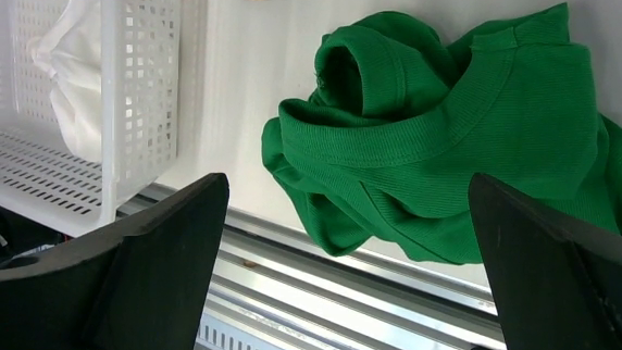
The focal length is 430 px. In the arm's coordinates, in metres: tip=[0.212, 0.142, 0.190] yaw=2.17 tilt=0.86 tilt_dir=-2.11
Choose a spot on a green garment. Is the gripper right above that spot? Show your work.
Green garment: at (456, 144)
Going straight down, the gripper lands at: (417, 148)
Gap right in the image ≈ 0.018 m
Gap up in the image ≈ 0.001 m
Image right, in the arm's axes = (cos(yaw), sin(yaw)) = (cos(2.17), sin(2.17)) = (-0.564, 0.826)
Image up, in the arm's axes = (-sin(yaw), cos(yaw)) = (-0.826, -0.564)
Move = gap right * image right + gap up * image up = 0.018 * (-0.564, 0.826) + 0.001 * (-0.826, -0.564) = (-0.011, 0.014) m
Target = tip + move = (0.212, 0.142) + (-0.011, 0.014) = (0.201, 0.156) m
Length of the move = sqrt((-0.011)^2 + 0.014^2) = 0.018 m
Lined up (within 0.02 m)? 0.018 < 0.02, so yes
